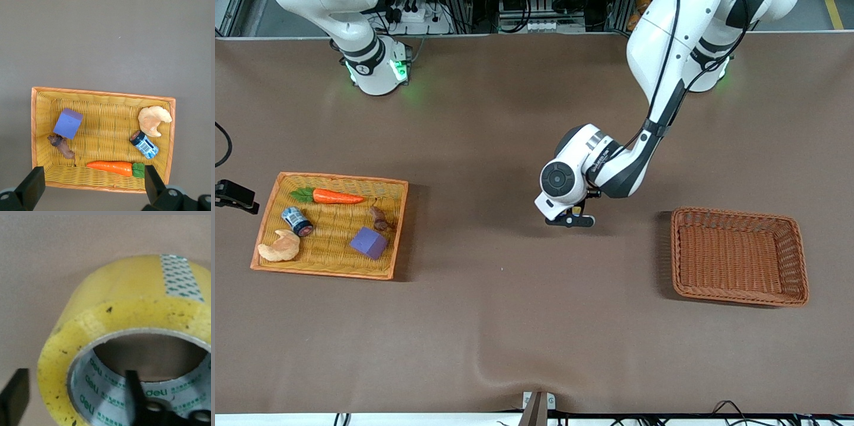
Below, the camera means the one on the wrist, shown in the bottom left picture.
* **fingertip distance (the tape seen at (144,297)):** 3.7 in
